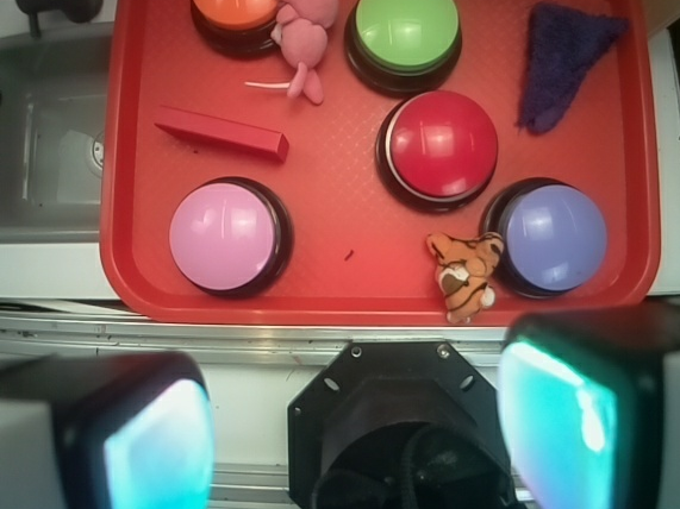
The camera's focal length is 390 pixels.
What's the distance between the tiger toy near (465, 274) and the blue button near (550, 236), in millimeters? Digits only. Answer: 65
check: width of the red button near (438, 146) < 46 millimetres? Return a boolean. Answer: False
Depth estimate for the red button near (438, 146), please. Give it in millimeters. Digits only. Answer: 266
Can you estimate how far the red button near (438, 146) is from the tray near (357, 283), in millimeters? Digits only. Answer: 113
